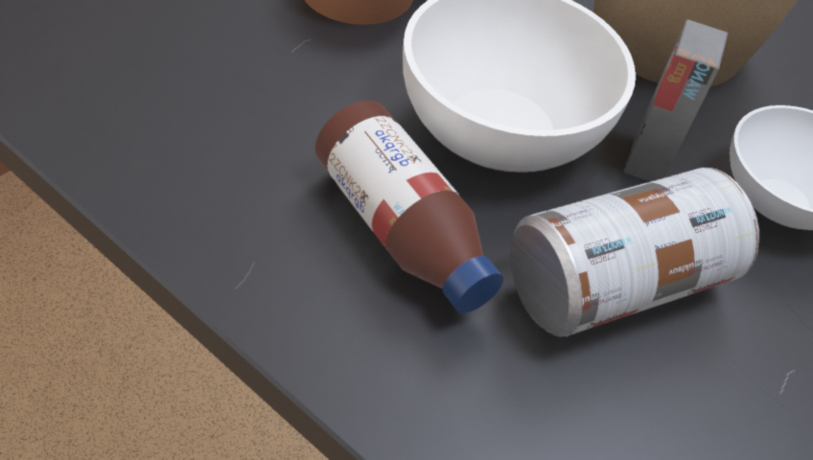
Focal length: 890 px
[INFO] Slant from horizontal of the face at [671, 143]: 90°
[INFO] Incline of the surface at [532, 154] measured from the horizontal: 80°
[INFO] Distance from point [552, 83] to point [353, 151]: 174 mm
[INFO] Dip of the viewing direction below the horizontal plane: 50°
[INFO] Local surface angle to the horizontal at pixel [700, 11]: 84°
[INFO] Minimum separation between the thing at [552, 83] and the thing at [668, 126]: 14 mm
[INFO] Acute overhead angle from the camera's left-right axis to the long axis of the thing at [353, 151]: 57°
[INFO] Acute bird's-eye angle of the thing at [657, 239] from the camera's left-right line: 24°
